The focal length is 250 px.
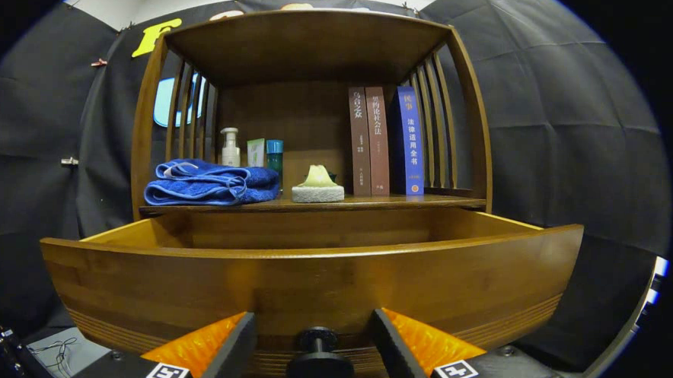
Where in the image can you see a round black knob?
[318, 363]

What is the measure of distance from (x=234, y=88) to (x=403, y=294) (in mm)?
746

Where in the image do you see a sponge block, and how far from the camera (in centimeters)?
(317, 192), 32.8 centimeters

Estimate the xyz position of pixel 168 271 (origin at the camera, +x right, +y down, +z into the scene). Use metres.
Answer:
(-0.104, 0.057, 0.121)

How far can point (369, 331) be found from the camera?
133mm

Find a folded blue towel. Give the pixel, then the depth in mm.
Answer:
[209,184], 310 mm

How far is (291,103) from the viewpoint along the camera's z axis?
663 mm

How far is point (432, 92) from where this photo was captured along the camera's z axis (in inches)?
19.18

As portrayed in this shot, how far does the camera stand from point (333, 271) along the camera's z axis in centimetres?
13.2

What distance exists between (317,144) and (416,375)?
64.8cm

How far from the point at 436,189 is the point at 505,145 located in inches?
21.03

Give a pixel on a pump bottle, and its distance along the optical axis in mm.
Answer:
(229, 147), 537 mm

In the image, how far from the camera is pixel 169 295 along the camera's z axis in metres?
0.12

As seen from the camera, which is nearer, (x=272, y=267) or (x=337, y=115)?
(x=272, y=267)

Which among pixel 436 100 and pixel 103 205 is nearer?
pixel 436 100

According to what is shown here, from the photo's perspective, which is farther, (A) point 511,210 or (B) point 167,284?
(A) point 511,210

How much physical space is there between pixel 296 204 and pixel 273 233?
0.14m

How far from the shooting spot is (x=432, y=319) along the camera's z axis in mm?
140

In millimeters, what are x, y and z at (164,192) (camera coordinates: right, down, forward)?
(-245, -2, 298)

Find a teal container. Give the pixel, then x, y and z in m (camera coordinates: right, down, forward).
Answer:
(274,155), at (-0.139, -0.089, 0.549)

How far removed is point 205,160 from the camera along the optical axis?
1.967 ft

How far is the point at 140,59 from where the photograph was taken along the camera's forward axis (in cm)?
85.5
